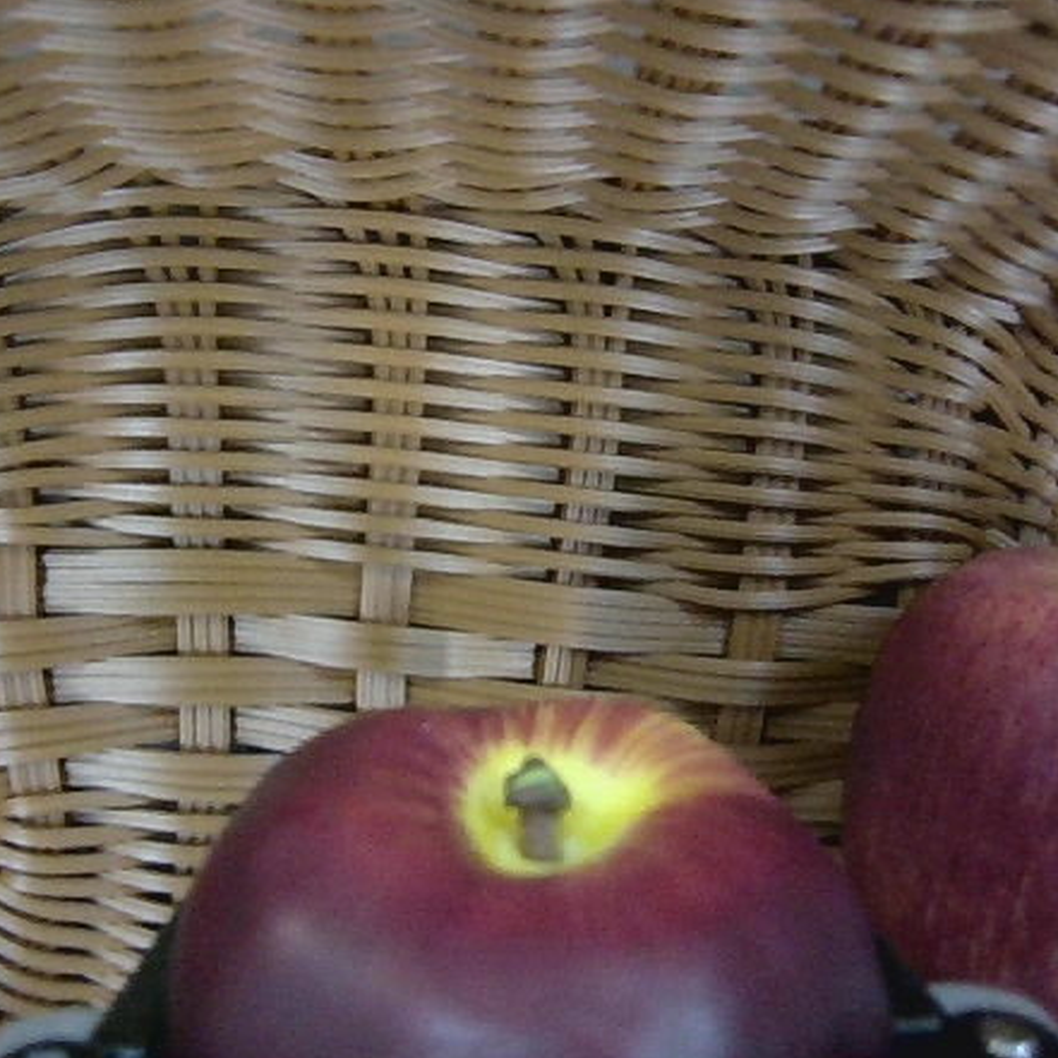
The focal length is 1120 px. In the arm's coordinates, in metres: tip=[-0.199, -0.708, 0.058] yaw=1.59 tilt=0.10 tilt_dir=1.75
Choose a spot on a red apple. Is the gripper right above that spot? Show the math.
Red apple: at (536, 893)
Where the gripper would land: (459, 806)
Offset right in the image ≈ -0.004 m
Offset up in the image ≈ 0.024 m (measured parallel to the ground, though from here the point appears below the landing spot)
Image right, in the arm's axes = (cos(yaw), sin(yaw)) = (cos(1.59), sin(1.59)) = (-0.019, 1.000)
Image up, in the arm's axes = (-sin(yaw), cos(yaw)) = (-1.000, -0.019)
Move = offset right × image right + offset up × image up = -0.004 × (-0.019, 1.000) + 0.024 × (-1.000, -0.019) = (-0.024, -0.004) m
New position = tip + move = (-0.199, -0.708) + (-0.024, -0.004) = (-0.223, -0.712) m
Length of the move = √((-0.024)² + (-0.004)²) = 0.024 m
Lined up (within 0.02 m)? 0.024 ≥ 0.02, so no
